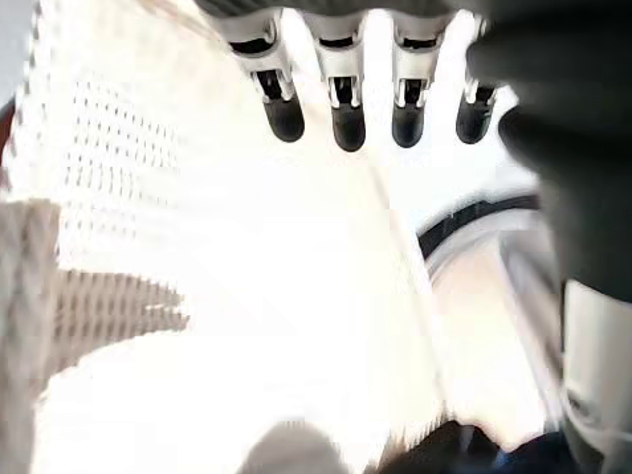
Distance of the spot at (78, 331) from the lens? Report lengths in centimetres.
About 21.3 centimetres from the camera.

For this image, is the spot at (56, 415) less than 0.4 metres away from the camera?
yes

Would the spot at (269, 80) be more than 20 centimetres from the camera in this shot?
no

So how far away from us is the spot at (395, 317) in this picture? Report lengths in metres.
Maybe 0.393 metres.

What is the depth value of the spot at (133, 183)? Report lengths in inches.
Close to 10.3 inches.

